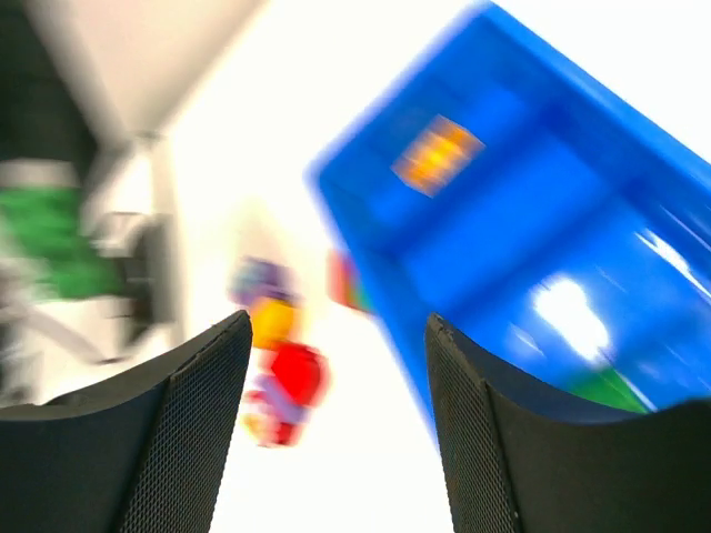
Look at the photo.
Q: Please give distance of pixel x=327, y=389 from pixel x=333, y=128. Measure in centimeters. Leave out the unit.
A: 29.9
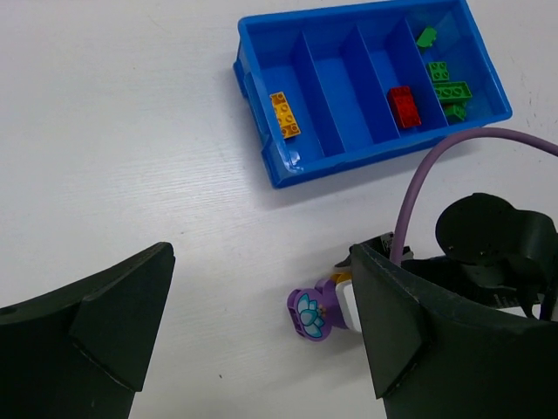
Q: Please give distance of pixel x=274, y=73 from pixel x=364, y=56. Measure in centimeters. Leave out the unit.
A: 12.7
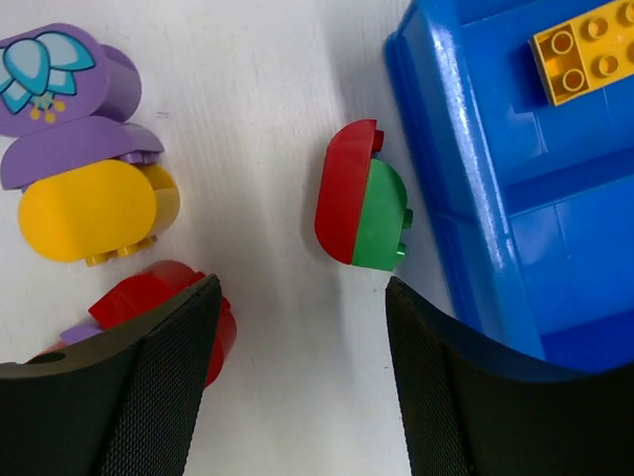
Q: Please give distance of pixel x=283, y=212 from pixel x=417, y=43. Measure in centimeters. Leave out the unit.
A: 9.9
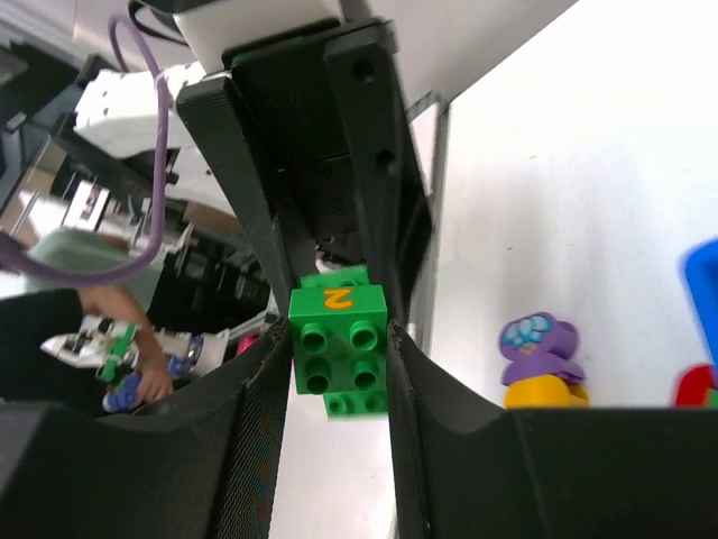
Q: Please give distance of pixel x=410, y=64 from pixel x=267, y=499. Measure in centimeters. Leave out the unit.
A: 75.2
